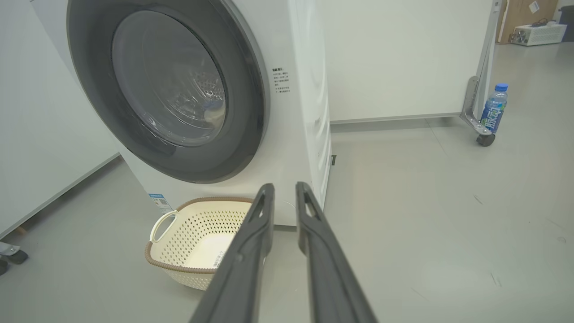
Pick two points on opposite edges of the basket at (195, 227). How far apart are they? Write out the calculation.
Physical span ≈ 22.8 cm
Endpoints: (170, 276), (212, 197)
Span in pixels = √((212 - 170)² + (276 - 197)²) = 89 px
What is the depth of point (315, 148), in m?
0.545
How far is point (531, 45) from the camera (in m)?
1.886
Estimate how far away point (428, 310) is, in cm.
43.7
